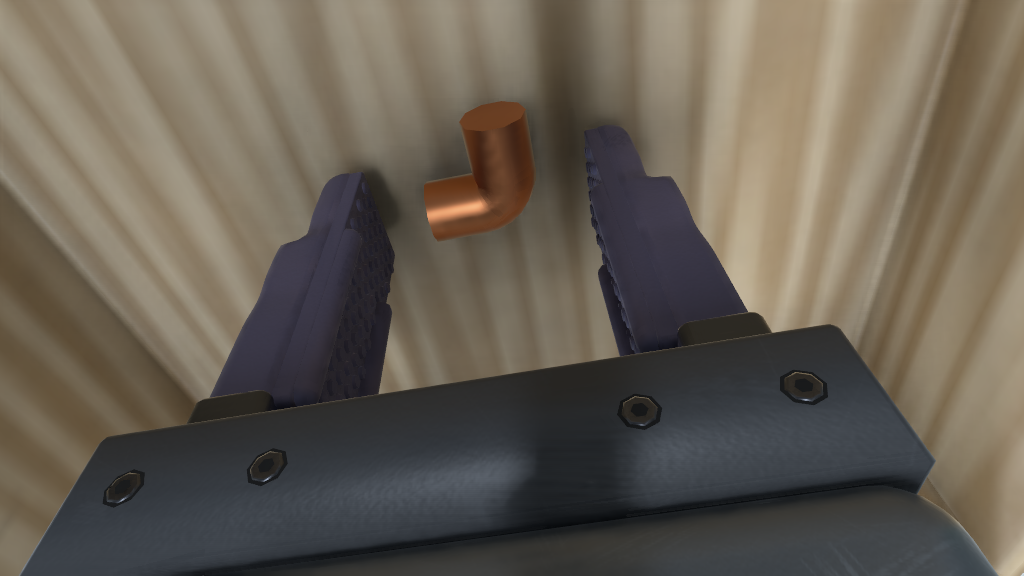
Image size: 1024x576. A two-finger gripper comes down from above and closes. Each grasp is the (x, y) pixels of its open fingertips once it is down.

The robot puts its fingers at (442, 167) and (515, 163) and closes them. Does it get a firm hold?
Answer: No

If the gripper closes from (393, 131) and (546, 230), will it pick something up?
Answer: Yes

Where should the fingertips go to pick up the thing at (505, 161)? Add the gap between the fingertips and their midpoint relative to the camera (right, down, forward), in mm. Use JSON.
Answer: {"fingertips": [[382, 166], [573, 164]], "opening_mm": 52, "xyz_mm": [-9, -34, 153]}

